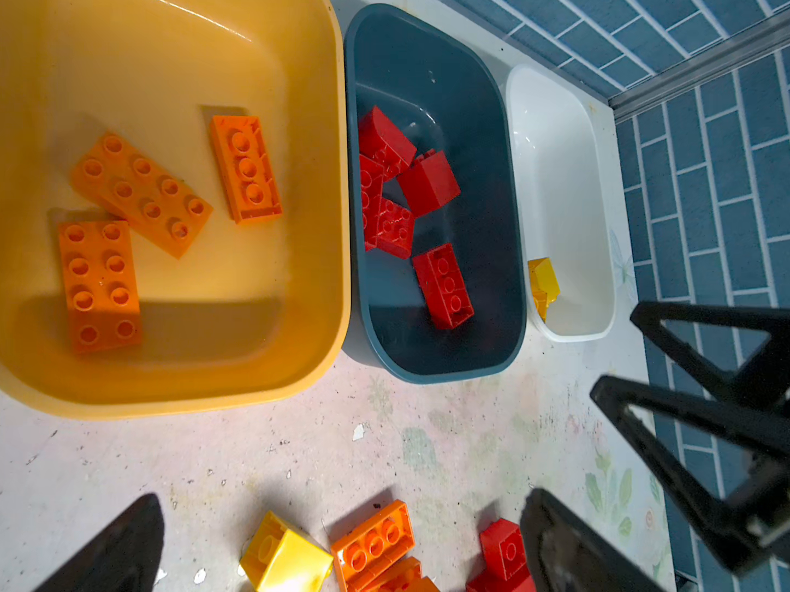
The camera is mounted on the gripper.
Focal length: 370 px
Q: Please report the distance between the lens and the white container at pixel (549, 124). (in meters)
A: around 0.412 m
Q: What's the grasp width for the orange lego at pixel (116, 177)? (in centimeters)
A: around 3.3 cm
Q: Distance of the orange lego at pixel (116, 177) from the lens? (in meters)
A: around 0.195 m
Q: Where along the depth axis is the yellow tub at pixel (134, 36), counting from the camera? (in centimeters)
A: around 22.5 cm
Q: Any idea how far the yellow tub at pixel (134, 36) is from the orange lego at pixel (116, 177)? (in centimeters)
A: around 9.4 cm
